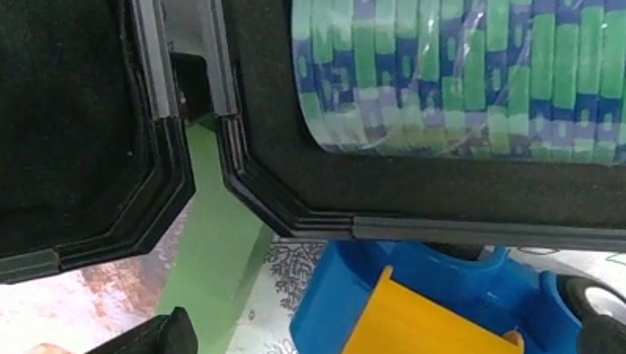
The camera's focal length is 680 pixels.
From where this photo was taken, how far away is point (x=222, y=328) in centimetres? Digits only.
20.3

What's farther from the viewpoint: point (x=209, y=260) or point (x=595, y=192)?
point (x=209, y=260)

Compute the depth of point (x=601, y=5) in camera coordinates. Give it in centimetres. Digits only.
9.3

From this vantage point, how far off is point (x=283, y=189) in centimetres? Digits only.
13.9

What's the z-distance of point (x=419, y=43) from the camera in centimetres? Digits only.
10.3

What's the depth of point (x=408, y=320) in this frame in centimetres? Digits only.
12.6

